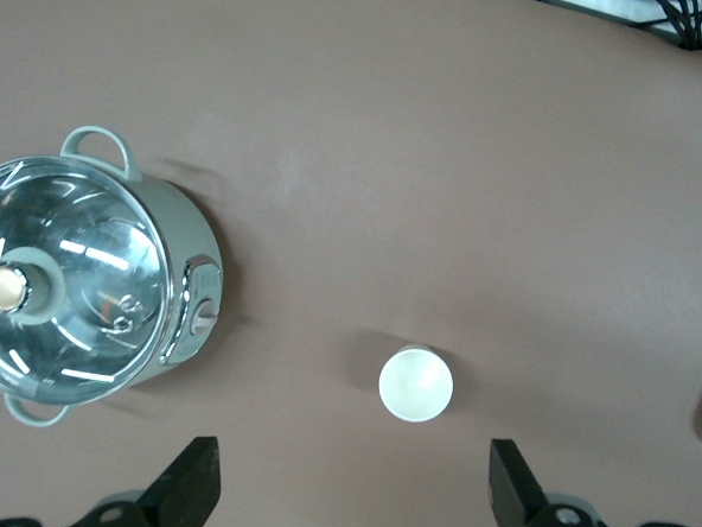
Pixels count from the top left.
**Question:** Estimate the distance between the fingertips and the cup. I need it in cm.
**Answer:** Approximately 32.7 centimetres.

